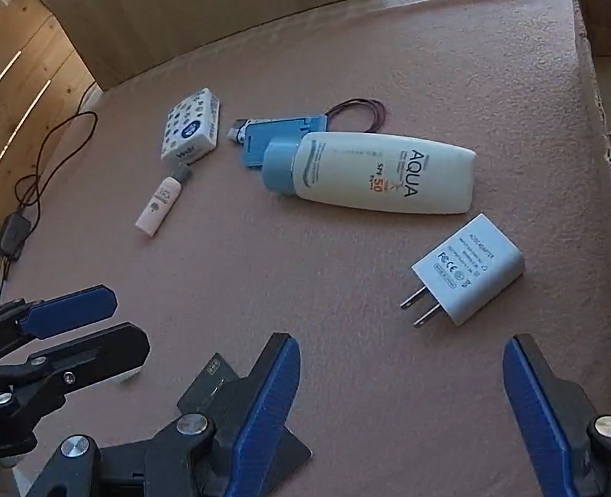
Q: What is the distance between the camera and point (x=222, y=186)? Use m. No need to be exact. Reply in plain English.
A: The distance from the camera to point (x=222, y=186) is 0.35 metres.
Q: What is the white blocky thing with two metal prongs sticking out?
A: An AC power adapter
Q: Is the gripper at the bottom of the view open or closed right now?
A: Open
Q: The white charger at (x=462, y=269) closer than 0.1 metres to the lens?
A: no
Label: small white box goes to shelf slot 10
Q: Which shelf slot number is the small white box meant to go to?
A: Slot 10
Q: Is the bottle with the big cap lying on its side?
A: Yes, it is
